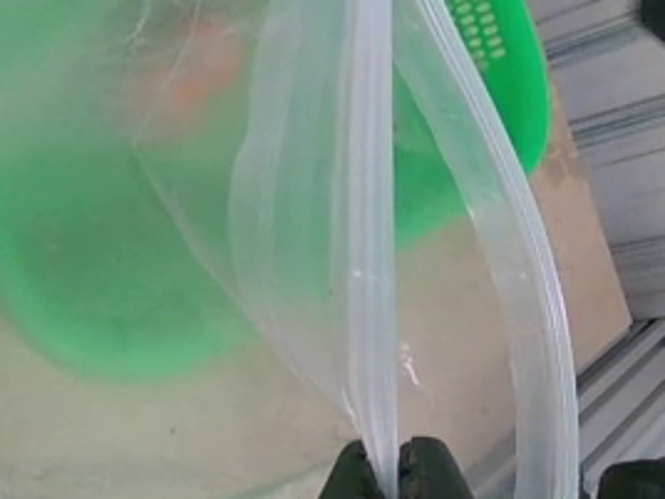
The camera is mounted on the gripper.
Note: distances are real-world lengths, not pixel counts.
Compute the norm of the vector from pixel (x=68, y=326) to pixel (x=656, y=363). 23.4 in
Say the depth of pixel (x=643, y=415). 30.8 in
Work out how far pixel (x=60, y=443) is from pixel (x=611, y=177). 22.6 in
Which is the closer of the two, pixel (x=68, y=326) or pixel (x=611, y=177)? Pixel (x=68, y=326)
